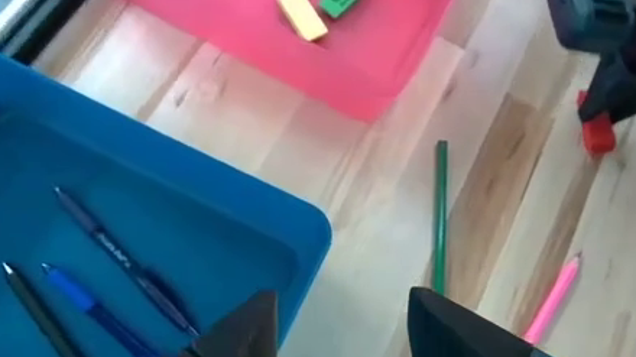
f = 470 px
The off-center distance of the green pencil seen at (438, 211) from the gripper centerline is 8 cm right.
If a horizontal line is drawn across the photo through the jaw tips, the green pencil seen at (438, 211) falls above it.
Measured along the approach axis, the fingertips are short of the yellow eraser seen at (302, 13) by 30 cm.
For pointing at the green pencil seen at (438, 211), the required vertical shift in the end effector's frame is down.
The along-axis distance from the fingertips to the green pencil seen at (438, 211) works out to 22 cm.
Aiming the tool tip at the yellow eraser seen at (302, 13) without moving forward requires 2 cm left and 9 cm up.
